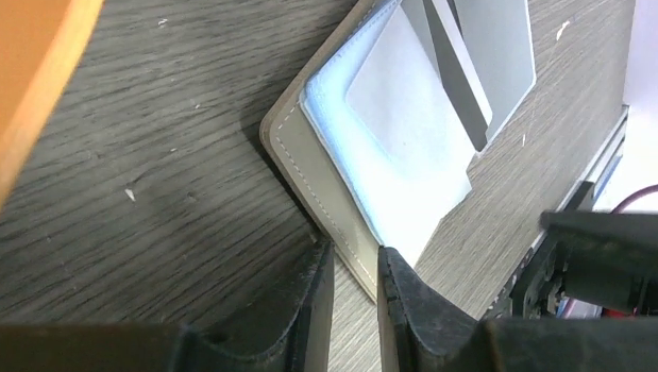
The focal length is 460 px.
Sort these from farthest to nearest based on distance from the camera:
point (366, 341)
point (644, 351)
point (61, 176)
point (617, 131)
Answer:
point (617, 131) → point (366, 341) → point (61, 176) → point (644, 351)

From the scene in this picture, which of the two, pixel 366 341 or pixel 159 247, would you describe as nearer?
pixel 159 247

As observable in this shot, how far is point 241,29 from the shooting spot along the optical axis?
115 millimetres

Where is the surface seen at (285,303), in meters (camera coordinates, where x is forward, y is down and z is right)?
(0.094, 0.024, -0.009)

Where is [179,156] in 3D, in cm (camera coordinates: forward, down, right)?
(10.8, -0.7, -3.4)

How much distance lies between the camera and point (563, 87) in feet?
1.102

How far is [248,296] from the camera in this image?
5.15 inches

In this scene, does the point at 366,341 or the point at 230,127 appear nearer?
the point at 230,127

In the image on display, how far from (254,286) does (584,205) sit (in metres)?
0.401

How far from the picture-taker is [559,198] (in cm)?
38.8

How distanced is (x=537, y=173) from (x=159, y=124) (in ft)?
0.950

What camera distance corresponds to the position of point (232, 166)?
0.119m

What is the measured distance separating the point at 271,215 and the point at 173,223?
30 millimetres

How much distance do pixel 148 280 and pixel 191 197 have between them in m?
0.021

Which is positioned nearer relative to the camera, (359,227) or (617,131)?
(359,227)

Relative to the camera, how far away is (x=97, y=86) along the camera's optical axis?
0.092 metres

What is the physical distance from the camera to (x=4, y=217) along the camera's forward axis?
0.276ft

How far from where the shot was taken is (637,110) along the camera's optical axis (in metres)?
0.574

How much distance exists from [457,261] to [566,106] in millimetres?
194

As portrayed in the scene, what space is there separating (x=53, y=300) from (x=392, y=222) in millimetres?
104

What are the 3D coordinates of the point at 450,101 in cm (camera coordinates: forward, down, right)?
(16.7, -3.1, 4.5)

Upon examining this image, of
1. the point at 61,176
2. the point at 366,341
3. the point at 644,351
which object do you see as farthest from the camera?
the point at 366,341

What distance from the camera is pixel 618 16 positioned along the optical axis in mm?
447
